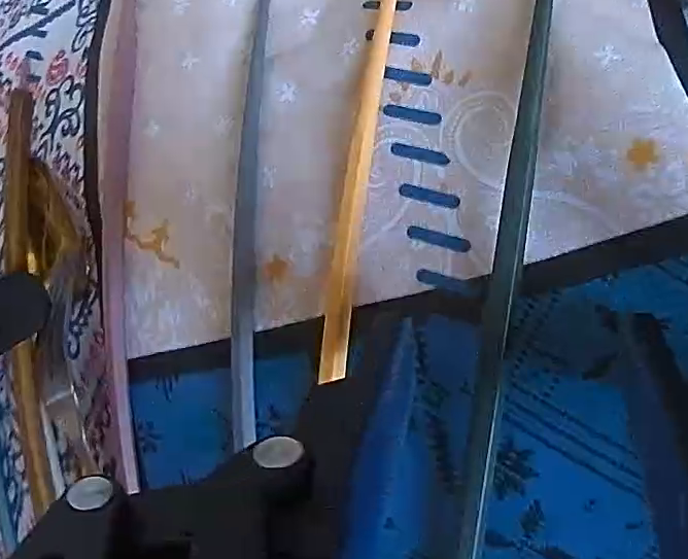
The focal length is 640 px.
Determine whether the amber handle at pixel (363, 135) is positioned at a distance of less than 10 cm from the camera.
no
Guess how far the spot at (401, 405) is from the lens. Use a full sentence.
Measured from the camera, the spot at (401, 405) is 10.5 cm away.
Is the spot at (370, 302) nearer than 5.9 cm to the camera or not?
no
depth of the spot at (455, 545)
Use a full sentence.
Measured from the camera, the spot at (455, 545) is 13.1 cm away.
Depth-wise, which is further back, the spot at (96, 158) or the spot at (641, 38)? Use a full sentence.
For the spot at (96, 158) versus the spot at (641, 38), the deeper object is the spot at (96, 158).
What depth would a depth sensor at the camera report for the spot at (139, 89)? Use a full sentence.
Measured from the camera, the spot at (139, 89) is 18.3 cm away.
